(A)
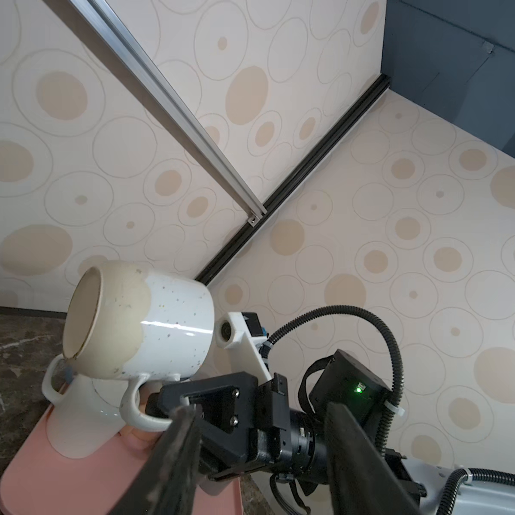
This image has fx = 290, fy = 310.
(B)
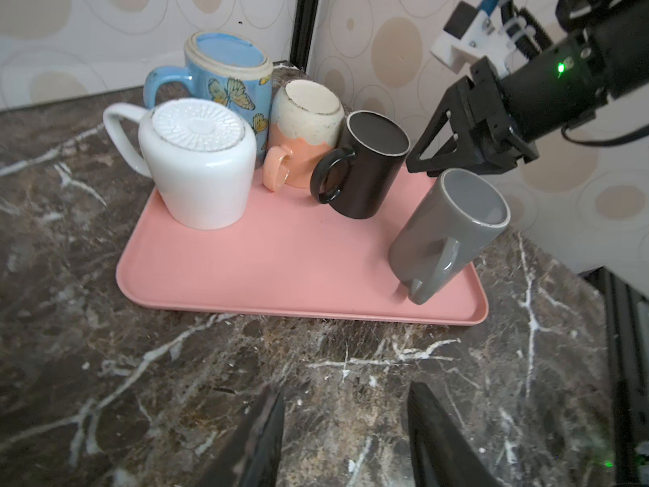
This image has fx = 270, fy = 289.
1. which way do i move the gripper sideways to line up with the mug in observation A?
left
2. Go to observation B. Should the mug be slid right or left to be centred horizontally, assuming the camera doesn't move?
left
